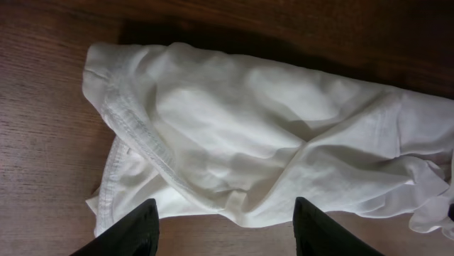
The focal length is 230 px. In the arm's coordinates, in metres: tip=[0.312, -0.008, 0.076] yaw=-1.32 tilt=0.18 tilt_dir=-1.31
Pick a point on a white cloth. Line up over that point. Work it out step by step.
White cloth: pixel (250, 131)
Going straight down, the gripper lands at: (209, 138)
Error right in the picture ≈ 0.025 m
Error up in the picture ≈ 0.005 m
Picture right, in the arm's axes = (cos(yaw), sin(yaw)) = (cos(-1.32), sin(-1.32)) = (0.248, -0.969)
Picture up, in the arm's axes = (-sin(yaw), cos(yaw)) = (0.969, 0.248)
Move = error right × picture right + error up × picture up = 0.025 × (0.248, -0.969) + 0.005 × (0.969, 0.248) = (0.011, -0.023) m
New position = tip + move = (0.312, -0.008) + (0.011, -0.023) = (0.323, -0.031) m
Distance to move = √(0.011² + (-0.023)²) = 0.025 m
Lined up already (within 0.02 m)? 0.025 ≥ 0.02, so no
